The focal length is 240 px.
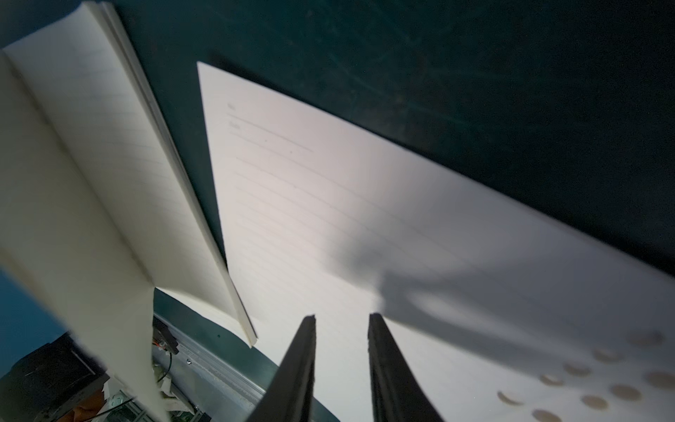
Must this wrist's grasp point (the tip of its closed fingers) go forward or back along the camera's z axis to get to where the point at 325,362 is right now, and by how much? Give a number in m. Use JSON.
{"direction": "forward", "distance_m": 0.054}

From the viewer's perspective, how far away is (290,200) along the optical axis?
95 mm

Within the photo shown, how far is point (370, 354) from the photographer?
8.6 cm

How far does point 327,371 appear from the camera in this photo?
0.154 metres

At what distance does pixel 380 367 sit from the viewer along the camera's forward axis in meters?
0.075

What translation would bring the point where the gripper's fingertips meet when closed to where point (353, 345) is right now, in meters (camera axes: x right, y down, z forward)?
(0.009, 0.019, 0.029)

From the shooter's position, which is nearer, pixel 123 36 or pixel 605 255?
pixel 605 255

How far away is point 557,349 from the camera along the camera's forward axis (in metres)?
0.071

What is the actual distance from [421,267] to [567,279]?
0.037 meters

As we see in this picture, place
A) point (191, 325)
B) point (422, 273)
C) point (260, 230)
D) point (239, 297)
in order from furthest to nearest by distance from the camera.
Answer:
point (191, 325) > point (239, 297) > point (260, 230) > point (422, 273)

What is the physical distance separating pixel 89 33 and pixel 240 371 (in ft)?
1.024

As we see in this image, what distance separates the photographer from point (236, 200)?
0.367 feet

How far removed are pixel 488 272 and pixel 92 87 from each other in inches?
7.45

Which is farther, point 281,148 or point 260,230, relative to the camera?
point 260,230

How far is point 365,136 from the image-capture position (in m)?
0.069

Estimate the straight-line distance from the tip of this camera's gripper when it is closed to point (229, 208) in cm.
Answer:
7.6

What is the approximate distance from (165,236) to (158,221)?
1.2 centimetres

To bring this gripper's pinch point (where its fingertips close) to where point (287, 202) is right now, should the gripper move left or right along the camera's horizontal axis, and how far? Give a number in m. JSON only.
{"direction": "left", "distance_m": 0.020}

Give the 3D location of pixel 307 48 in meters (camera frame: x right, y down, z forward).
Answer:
(-0.008, -0.040, 0.066)

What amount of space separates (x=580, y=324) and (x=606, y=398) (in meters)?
0.029

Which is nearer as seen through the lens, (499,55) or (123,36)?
(499,55)

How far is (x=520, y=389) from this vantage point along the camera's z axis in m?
0.085

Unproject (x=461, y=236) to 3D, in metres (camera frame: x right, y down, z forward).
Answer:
(0.037, 0.009, 0.069)

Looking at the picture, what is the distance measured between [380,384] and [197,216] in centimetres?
11.9

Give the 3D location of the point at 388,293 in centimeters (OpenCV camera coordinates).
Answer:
(2.1, 3.3, 9.4)

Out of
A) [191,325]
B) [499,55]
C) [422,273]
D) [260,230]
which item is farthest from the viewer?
[191,325]

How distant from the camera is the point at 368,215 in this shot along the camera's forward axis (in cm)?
8.1
